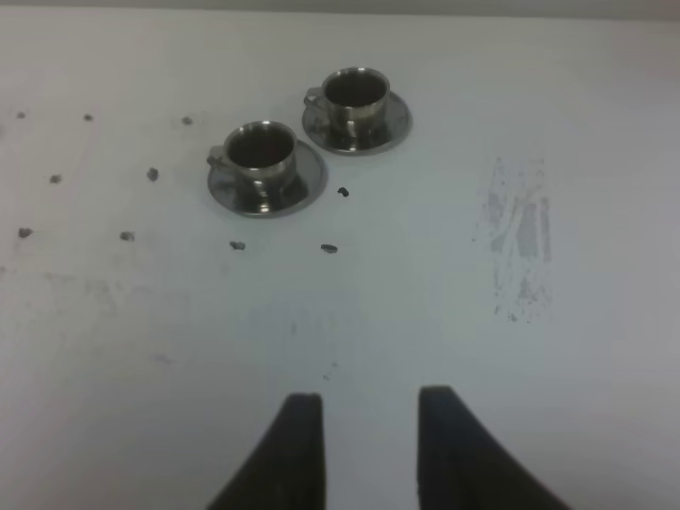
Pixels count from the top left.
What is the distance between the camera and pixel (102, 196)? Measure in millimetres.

537 millimetres.

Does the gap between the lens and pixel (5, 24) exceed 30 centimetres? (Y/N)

Y.

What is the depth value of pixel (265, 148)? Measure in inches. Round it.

20 inches.

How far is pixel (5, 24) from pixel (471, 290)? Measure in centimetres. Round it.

61 centimetres.

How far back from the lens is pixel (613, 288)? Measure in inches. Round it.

18 inches.

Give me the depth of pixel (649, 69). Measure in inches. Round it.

24 inches.

